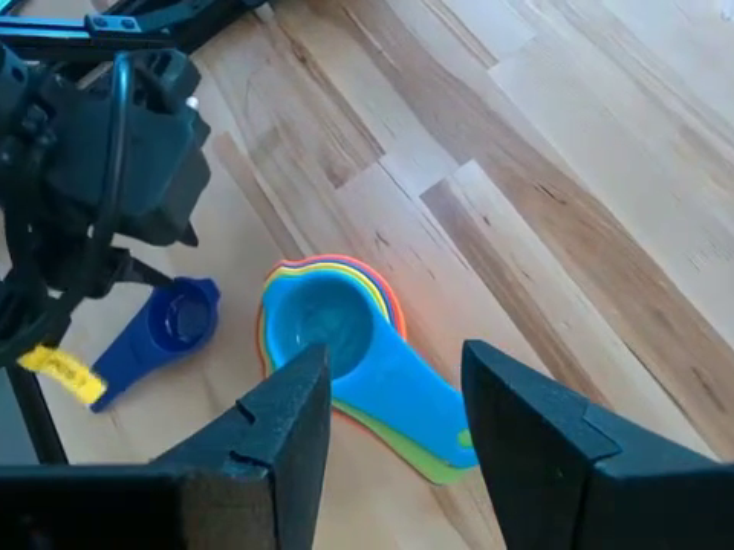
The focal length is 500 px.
1. In this picture, how far from the camera is pixel [12, 413]?
39.6 cm or so.
2. In this picture, how far from the camera is pixel [54, 485]?
3.3 cm or so.
3. In this picture, how far from the camera is pixel [230, 190]?
37.1 cm or so.
4. In this picture, how far from the camera is pixel [682, 242]?
29.6 cm or so.
5. In this picture, how far from the camera is pixel [672, 271]?
29.4 cm or so.
6. In this picture, how far from the camera is pixel [187, 327]?
34.4 cm or so.
7. Let me know the depth of pixel [100, 31].
Somewhere near 35.3 cm.
8. I need the actual distance from pixel [672, 271] to pixel [682, 242], not the on-screen one.
That's roughly 1.9 cm.
